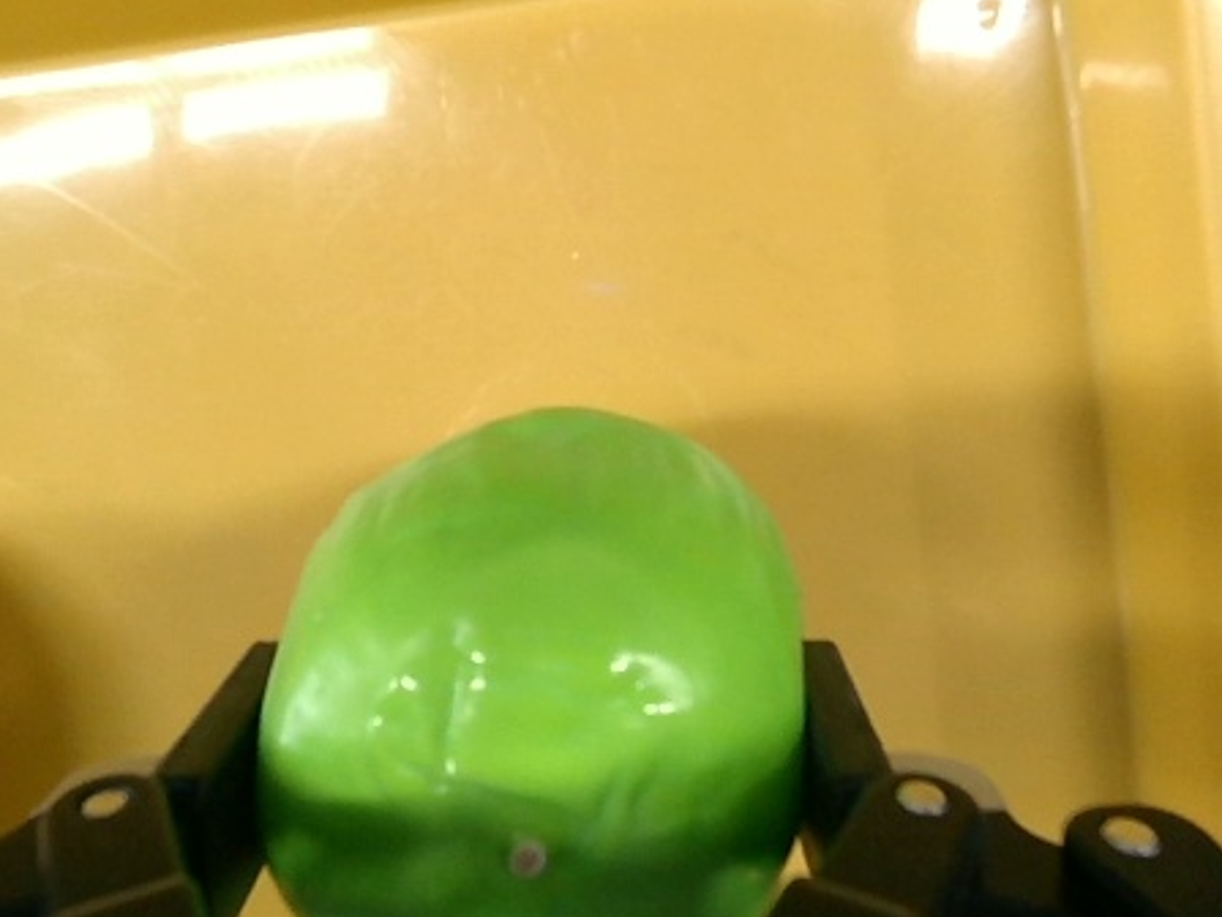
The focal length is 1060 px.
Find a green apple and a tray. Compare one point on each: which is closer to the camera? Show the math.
Green apple: at (533, 710), depth ≈ 12.5 cm
Tray: at (811, 118), depth ≈ 20.8 cm
Depths: 12.5 < 20.8
Closer: green apple
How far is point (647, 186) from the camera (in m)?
0.209
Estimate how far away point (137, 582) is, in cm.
21.5
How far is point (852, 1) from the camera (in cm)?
20.6
